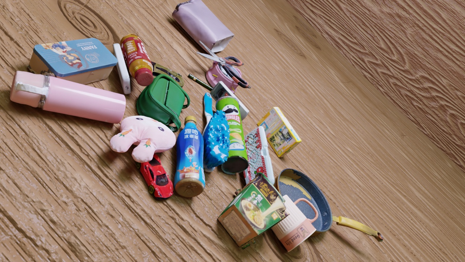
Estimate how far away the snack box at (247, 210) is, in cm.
72.4
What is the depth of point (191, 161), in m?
0.731
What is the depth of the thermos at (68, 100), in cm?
64.6
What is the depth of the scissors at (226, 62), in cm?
108.3
